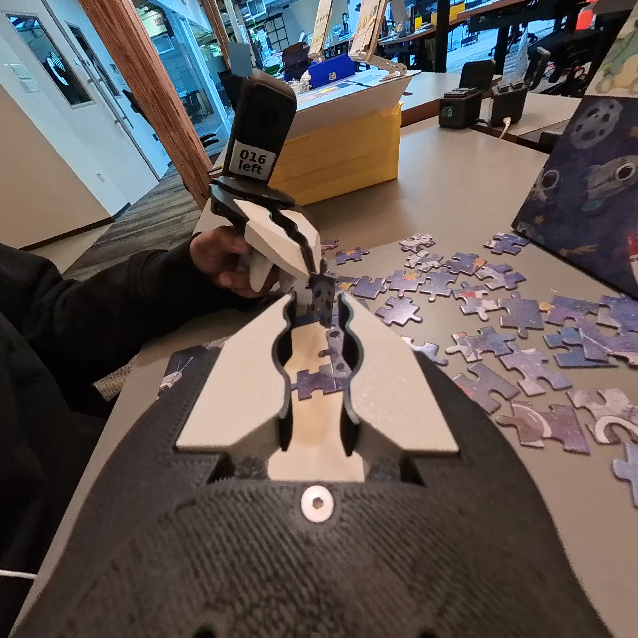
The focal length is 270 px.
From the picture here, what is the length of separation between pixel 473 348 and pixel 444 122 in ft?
1.918

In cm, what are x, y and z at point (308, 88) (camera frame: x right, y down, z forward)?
(-6.2, -140.6, 163.5)

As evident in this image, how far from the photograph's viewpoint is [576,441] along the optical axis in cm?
14.8

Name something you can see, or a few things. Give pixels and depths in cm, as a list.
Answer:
- grey table [449, 193]: 37.6 cm
- yellow box [348, 152]: 41.3 cm

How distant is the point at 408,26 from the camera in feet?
10.988

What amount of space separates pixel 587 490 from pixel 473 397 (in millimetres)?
65

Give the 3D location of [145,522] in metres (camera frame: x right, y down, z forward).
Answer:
(-0.033, 0.038, 0.051)

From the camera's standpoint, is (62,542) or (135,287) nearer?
(62,542)

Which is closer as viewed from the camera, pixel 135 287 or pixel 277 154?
pixel 277 154

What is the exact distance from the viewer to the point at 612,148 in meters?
0.201

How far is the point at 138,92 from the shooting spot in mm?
1412

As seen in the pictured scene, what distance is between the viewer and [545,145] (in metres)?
0.389

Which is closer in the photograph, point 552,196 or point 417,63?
point 552,196

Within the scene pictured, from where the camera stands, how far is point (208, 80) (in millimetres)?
4927

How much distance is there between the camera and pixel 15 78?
8.840ft

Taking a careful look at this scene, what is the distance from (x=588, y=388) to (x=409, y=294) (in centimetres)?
14.1

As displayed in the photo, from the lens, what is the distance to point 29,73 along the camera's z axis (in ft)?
9.383

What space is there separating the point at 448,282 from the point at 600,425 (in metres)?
0.148
